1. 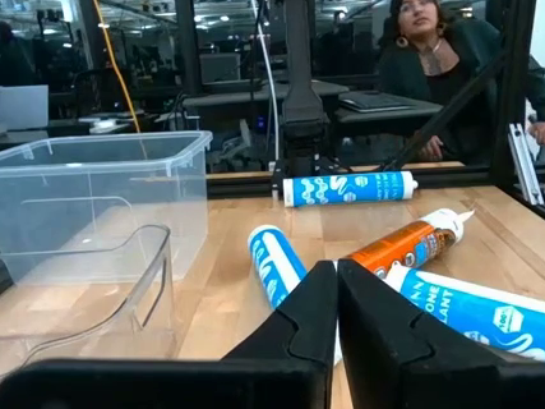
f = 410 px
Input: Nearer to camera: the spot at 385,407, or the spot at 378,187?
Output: The spot at 385,407
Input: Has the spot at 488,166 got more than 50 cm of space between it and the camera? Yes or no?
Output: Yes
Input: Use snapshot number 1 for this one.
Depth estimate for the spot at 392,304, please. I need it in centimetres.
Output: 7.5 cm
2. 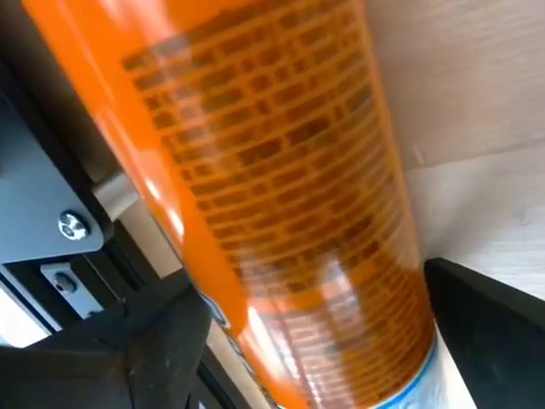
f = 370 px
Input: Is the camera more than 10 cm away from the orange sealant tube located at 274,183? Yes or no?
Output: No
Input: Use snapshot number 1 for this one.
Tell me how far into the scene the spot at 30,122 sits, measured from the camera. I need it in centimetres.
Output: 233.6 cm
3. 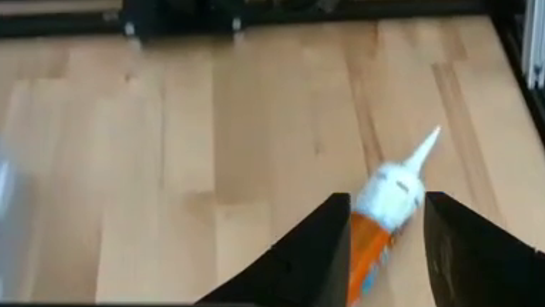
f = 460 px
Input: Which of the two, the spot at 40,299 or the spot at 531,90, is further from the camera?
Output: The spot at 531,90
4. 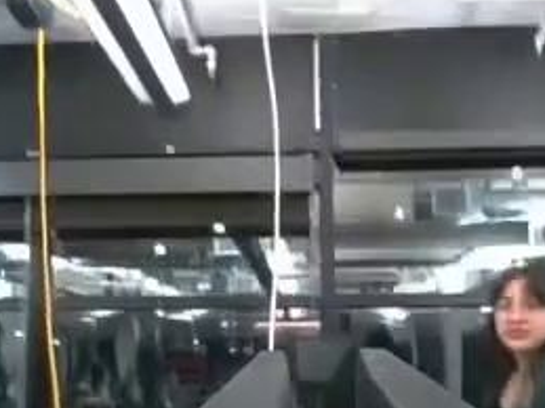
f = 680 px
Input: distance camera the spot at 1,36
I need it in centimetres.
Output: 251.1 cm
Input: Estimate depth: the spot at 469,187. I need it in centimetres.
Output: 263.7 cm
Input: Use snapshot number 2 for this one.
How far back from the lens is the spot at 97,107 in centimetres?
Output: 6.2 cm
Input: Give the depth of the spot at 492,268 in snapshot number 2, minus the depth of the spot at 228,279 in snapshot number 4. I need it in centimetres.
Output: -292.4 cm
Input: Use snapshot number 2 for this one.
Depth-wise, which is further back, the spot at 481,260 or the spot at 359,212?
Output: The spot at 481,260
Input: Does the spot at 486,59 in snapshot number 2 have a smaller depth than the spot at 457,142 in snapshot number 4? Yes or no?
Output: Yes
